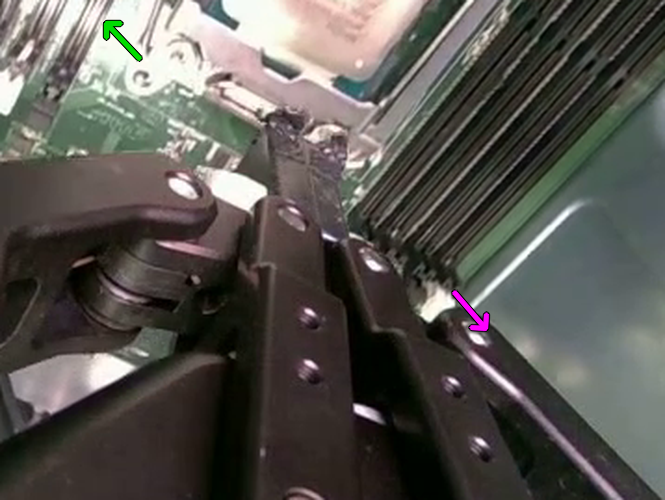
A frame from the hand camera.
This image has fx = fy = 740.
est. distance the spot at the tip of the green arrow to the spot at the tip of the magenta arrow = 0.118 metres
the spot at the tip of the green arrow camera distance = 0.177 metres
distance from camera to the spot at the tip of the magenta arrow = 0.129 metres
